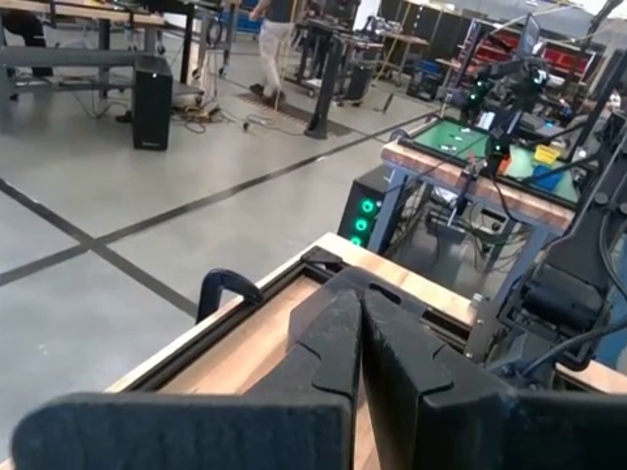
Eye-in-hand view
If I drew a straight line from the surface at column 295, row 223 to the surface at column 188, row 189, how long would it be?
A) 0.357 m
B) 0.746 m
B
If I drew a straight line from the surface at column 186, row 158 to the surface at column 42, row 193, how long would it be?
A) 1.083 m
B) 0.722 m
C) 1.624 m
A
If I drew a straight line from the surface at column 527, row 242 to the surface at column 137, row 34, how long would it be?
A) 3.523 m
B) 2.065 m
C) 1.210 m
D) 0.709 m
A
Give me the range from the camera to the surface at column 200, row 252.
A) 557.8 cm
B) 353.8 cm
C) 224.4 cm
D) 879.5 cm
C
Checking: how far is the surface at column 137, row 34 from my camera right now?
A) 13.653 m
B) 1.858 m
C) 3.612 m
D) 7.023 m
C
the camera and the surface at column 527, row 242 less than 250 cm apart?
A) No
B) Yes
B
